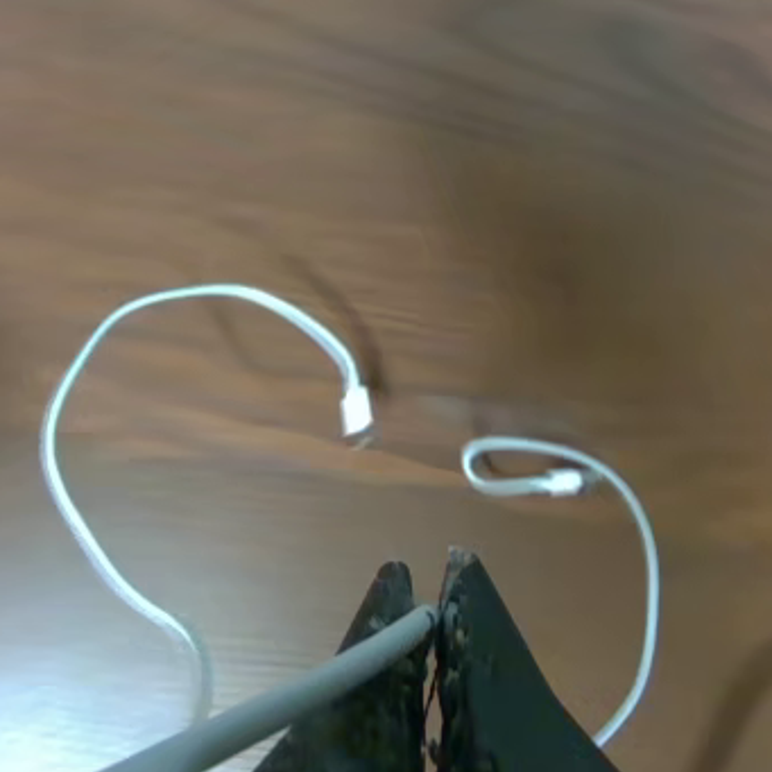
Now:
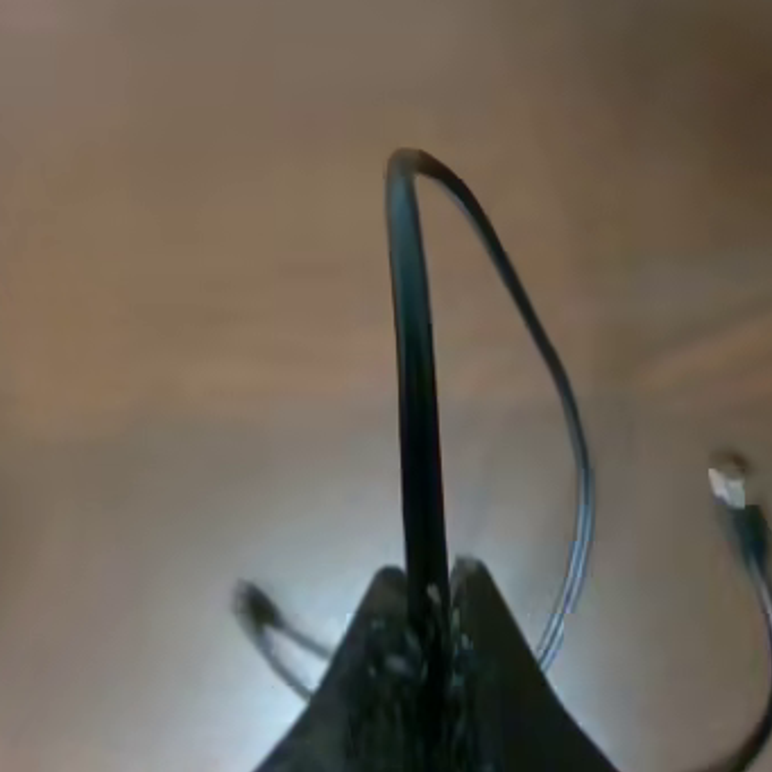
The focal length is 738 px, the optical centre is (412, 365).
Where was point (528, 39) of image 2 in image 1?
[444, 169]
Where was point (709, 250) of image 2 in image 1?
[550, 388]
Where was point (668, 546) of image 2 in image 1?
hidden
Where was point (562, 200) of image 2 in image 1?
[442, 313]
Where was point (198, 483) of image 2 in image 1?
[16, 497]
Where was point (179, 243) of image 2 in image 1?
[63, 247]
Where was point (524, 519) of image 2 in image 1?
[346, 592]
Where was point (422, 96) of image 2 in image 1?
[342, 186]
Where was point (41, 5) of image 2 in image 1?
out of view
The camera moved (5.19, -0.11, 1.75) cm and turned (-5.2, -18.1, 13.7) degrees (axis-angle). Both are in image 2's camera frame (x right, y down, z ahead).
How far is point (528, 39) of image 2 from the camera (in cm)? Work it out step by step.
In image 1: (444, 169)
Lens distortion: small
Without the rotation = (444, 169) rotated by (5.2, 18.1, -13.7) degrees = (630, 50)
Parallax in x = 630 - 528 = 102 px
Pixels from centre = 630 - 412 = 218 px
Depth = (focal length * move right - pixels from centre * move ahead) / parallax = (738 * 5.19 - 218 * 1.75) / 102 = (3830.22 - 381.5) / 102 = 3448.72 / 102 = 33.8 cm
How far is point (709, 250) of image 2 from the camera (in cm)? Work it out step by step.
In image 1: (550, 388)
Lens distortion: small
Without the rotation = (550, 388) rotated by (5.2, 18.1, -13.7) degrees = (808, 252)
Parallax in x = 808 - 709 = 99 px
Pixels from centre = 808 - 412 = 396 px
Depth = (focal length * move right - pixels from centre * move ahead) / parallax = (738 * 5.19 - 396 * 1.75) / 99 = (3830.22 - 693) / 99 = 3137.22 / 99 = 31.7 cm
